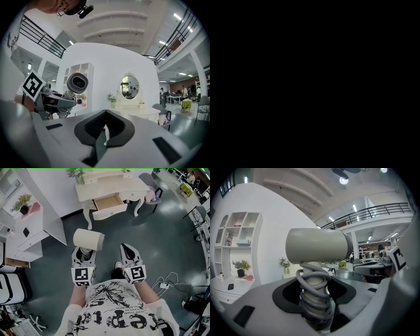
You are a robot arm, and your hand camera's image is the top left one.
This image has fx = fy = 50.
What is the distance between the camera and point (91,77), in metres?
About 1.292 metres

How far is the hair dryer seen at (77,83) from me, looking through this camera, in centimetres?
About 15.4 centimetres

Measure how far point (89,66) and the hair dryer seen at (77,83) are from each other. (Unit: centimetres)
About 114.6 centimetres

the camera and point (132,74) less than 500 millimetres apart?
Nope

